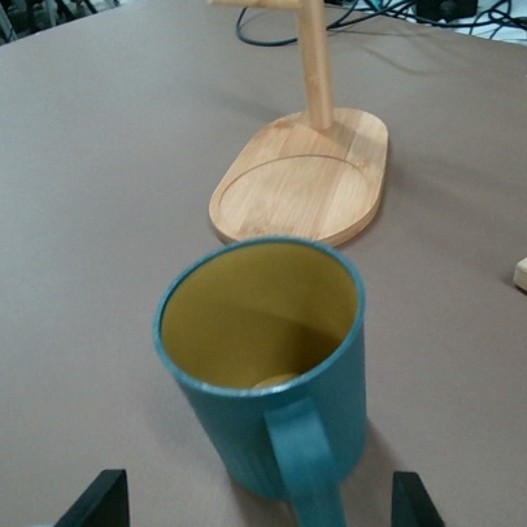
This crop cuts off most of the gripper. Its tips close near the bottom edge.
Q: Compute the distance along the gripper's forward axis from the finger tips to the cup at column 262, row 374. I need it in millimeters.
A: 114 millimeters
